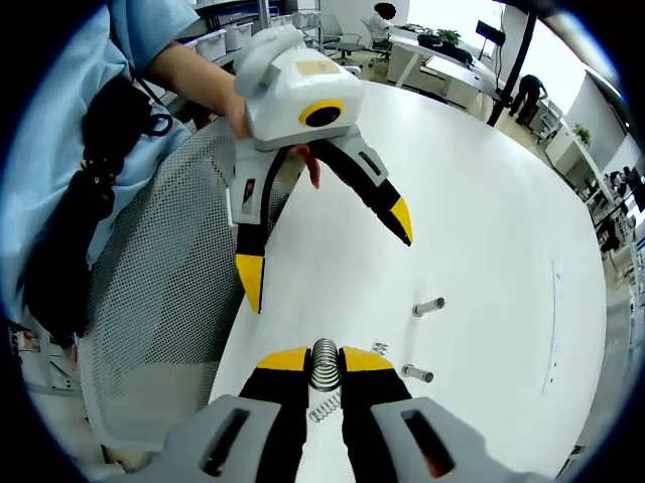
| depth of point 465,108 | 70.7 inches |
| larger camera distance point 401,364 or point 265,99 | point 401,364 |
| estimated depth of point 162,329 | 7.2 inches |
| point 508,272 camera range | 10.3 inches |
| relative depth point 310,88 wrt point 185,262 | -5.0 inches |
